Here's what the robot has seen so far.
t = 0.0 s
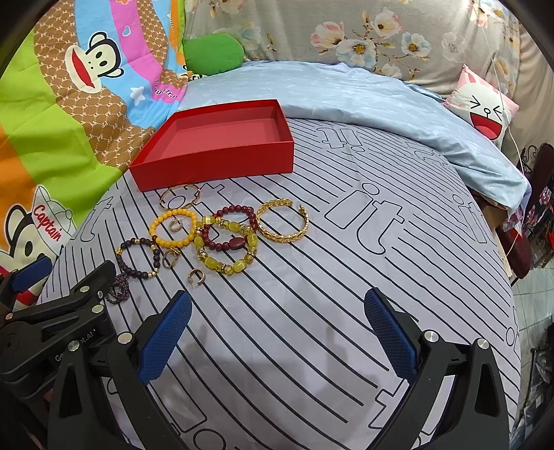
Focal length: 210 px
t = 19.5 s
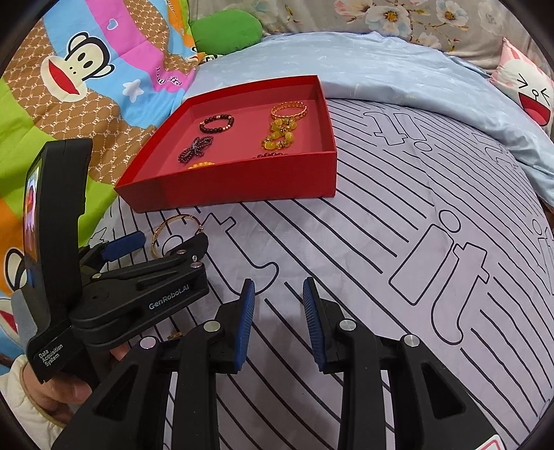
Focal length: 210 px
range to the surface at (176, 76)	41.6cm
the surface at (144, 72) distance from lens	32.6cm
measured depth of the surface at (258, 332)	13.7cm
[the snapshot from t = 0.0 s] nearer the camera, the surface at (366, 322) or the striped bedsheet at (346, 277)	the surface at (366, 322)
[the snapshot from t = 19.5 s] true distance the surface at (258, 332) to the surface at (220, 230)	9.7cm
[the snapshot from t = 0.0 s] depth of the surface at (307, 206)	25.3cm
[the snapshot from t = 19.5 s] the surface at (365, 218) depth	17.0cm
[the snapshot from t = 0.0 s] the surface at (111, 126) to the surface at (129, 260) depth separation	11.0cm
